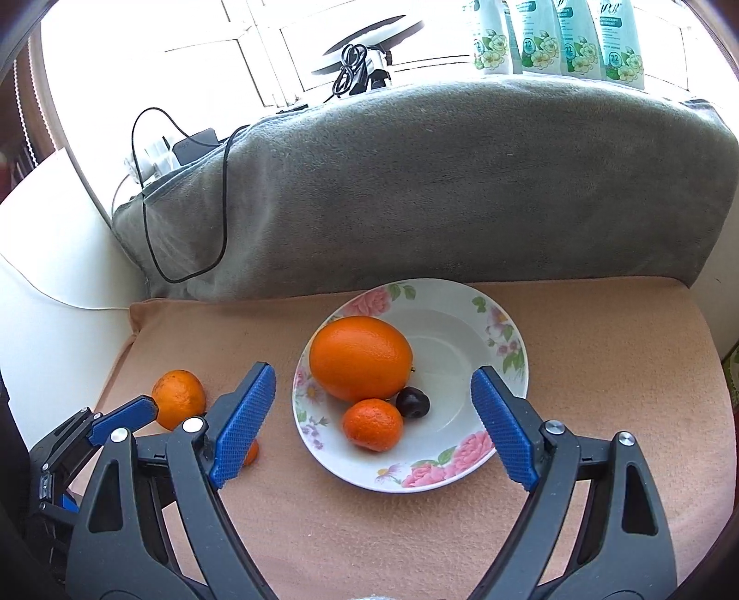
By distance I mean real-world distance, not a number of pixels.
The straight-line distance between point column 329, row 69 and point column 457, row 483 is 531mm.
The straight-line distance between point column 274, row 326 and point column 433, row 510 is 247mm.
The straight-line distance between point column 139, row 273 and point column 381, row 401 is 518mm.
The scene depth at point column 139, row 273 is 411mm.
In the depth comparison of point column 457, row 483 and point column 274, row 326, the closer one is point column 457, row 483.
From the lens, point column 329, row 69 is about 346mm away.
